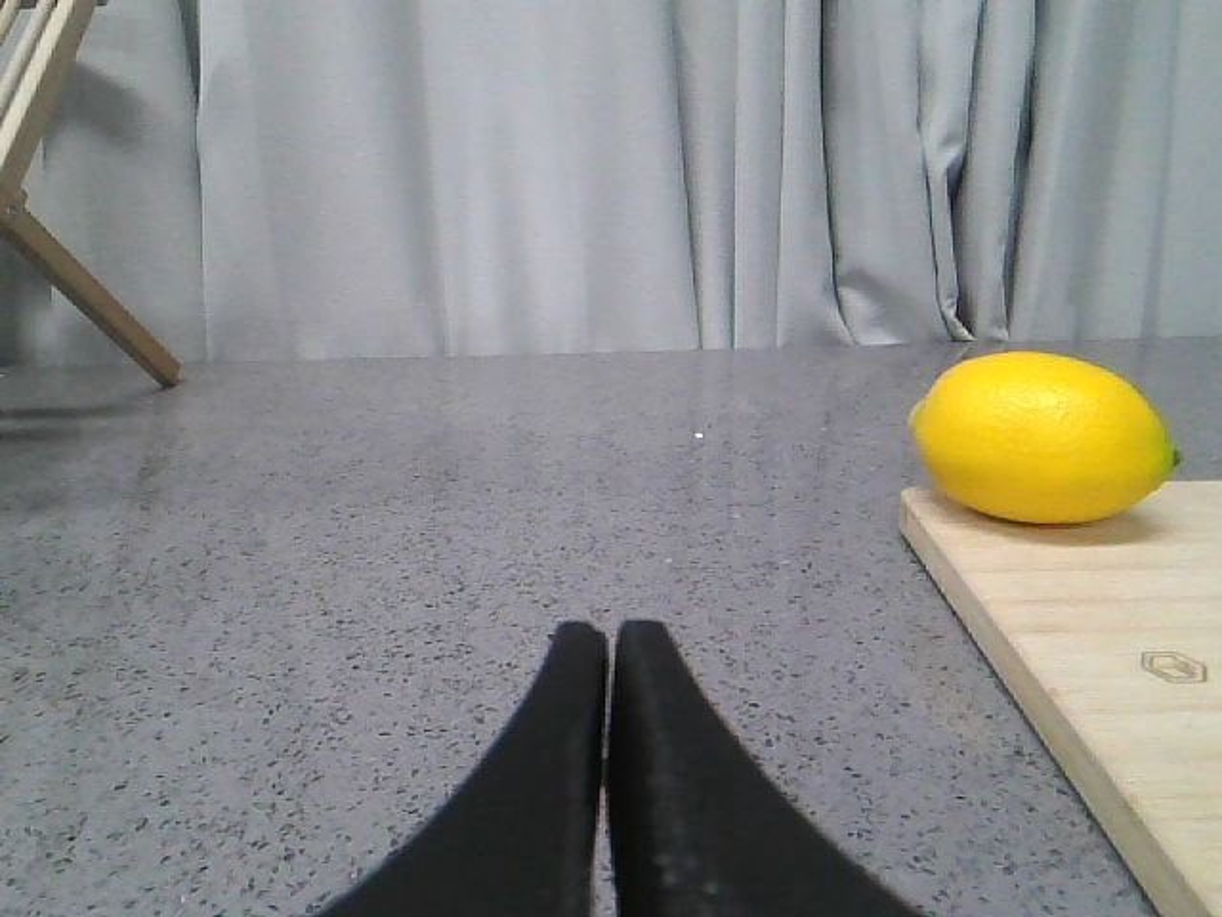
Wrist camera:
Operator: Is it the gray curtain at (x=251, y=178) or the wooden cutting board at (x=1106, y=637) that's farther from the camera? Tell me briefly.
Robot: The more distant is the gray curtain.
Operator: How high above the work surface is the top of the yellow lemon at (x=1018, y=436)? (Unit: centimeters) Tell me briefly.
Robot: Its top is 7.9 cm up.
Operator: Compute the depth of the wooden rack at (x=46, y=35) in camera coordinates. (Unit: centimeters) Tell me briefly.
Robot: It's about 54.2 cm away.
